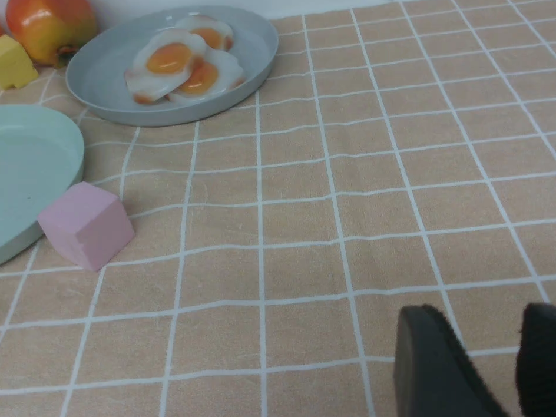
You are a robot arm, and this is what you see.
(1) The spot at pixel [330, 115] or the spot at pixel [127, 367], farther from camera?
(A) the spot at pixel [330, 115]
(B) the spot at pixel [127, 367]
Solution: (A) the spot at pixel [330, 115]
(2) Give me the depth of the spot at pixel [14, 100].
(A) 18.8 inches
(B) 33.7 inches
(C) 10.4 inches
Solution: (A) 18.8 inches
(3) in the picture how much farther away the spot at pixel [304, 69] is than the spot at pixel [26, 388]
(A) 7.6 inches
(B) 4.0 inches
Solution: (A) 7.6 inches
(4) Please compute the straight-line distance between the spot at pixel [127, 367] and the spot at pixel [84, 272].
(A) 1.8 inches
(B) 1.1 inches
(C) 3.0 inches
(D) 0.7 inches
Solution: (C) 3.0 inches
